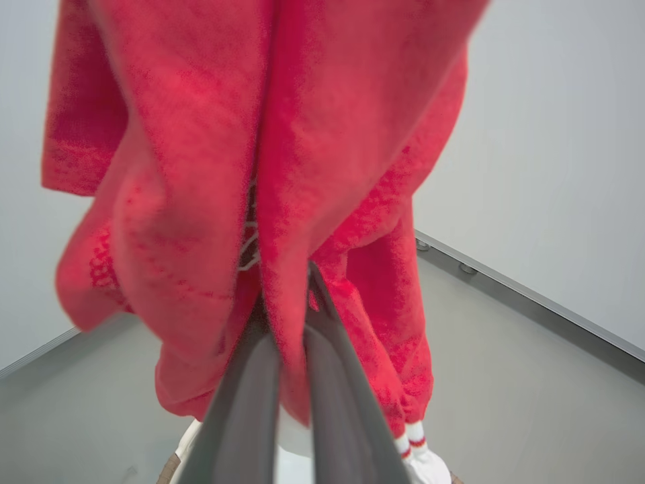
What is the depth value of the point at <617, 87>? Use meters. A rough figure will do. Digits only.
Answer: 0.42
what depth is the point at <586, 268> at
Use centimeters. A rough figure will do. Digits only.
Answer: 54
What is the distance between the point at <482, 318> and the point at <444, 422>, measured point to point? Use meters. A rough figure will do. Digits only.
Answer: 0.24
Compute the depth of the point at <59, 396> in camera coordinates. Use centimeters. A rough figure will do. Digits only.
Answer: 47
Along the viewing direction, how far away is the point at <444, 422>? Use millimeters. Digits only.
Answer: 521
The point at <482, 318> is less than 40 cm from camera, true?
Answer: No
